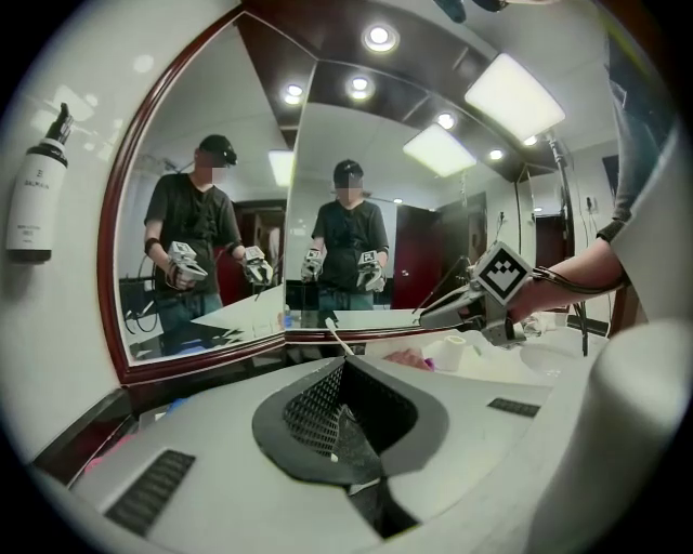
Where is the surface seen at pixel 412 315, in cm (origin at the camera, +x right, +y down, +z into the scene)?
(46.4, 27.7, 102.9)

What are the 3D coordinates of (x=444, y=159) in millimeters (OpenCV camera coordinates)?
(650, -735, 817)

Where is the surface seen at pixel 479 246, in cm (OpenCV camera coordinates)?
(146.5, -30.3, 144.5)

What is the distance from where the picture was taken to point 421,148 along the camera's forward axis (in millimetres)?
794

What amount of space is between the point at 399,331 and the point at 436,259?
196.7 centimetres

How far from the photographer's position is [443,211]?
2.02 m

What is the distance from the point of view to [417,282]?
6.619ft

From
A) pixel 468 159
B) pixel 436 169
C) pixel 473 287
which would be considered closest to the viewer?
pixel 473 287

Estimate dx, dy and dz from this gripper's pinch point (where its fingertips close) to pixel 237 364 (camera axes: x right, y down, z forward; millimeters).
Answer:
(-247, 152, 196)

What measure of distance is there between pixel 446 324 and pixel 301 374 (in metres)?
0.26

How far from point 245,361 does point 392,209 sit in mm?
2144

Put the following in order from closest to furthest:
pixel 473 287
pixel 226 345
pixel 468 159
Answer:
pixel 473 287, pixel 226 345, pixel 468 159

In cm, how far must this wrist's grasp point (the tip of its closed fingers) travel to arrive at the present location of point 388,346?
43.2

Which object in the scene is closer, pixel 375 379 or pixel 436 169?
pixel 375 379

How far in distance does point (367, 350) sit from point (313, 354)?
162 millimetres

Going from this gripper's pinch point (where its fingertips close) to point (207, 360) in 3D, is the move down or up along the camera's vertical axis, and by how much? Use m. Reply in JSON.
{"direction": "down", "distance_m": 0.124}

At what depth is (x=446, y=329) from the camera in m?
0.52

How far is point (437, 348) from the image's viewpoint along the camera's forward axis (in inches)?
18.32

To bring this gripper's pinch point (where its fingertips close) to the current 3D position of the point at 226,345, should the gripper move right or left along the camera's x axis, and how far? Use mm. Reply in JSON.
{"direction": "left", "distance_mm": 259}

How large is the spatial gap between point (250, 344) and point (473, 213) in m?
2.22

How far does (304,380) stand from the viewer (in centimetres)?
7.3

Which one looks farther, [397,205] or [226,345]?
[397,205]

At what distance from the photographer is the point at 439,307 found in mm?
267

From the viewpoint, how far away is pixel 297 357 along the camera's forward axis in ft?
1.41

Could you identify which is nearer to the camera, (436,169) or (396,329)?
(396,329)

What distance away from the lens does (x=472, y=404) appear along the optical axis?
4.2 cm

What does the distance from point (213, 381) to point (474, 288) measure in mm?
528
